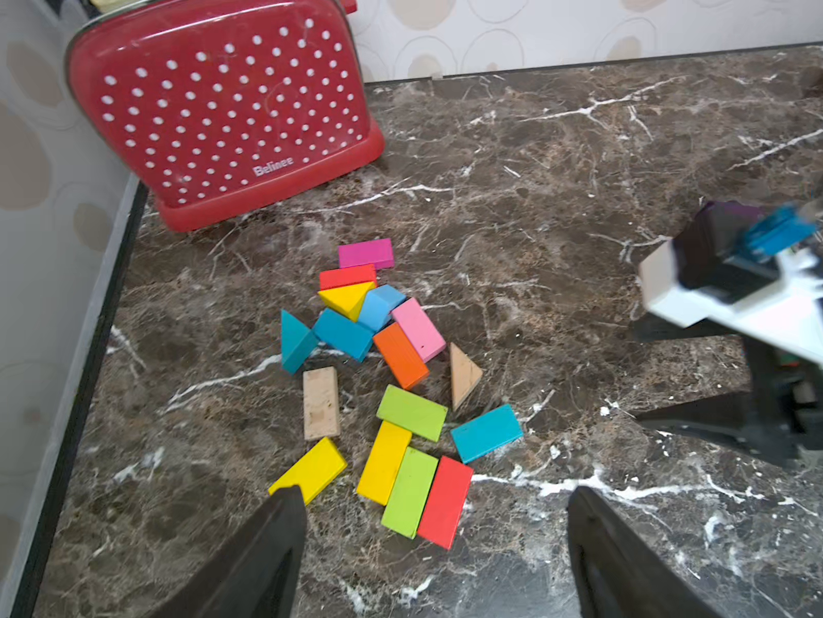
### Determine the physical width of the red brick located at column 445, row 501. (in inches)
I'd estimate 1.2 inches.

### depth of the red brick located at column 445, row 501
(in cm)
The depth is 28.7 centimetres.

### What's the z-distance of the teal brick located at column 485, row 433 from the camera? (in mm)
I'd estimate 309 millimetres.

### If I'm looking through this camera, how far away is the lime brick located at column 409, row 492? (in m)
Somewhere near 0.291 metres.

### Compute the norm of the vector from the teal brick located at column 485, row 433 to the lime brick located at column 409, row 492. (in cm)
The distance is about 8.1 centimetres.

